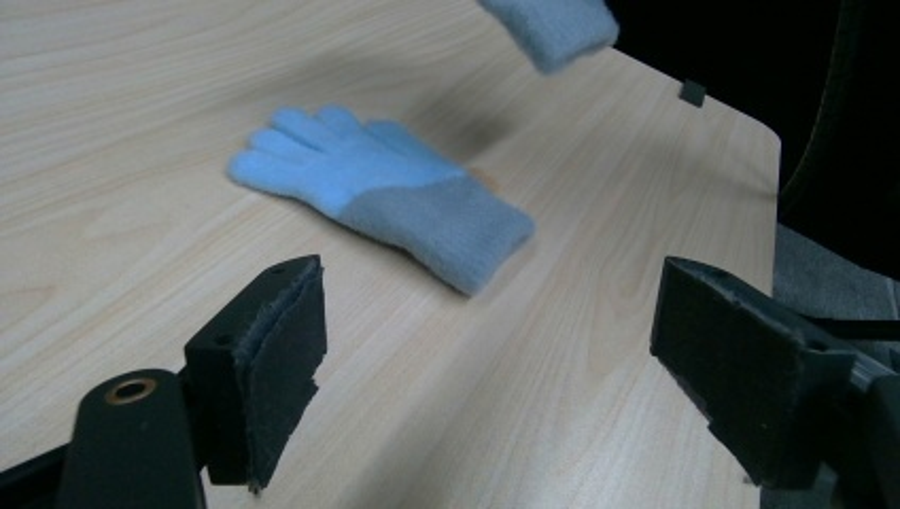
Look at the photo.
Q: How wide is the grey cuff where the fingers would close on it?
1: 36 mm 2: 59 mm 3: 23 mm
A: 2
